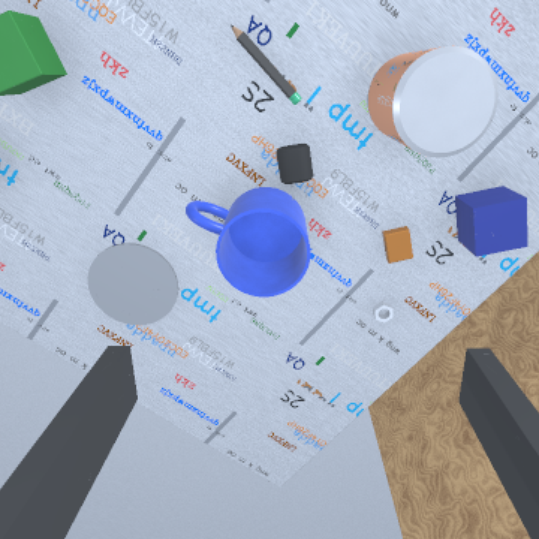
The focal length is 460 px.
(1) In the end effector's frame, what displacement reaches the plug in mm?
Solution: left: 1, up: 26, forward: 293
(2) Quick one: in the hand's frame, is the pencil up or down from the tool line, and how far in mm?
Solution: up: 110
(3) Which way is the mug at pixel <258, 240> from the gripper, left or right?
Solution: left
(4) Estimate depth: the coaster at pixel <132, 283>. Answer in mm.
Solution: 487
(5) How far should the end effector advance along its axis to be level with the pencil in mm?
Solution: 308
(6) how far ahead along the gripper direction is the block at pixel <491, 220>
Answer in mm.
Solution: 281
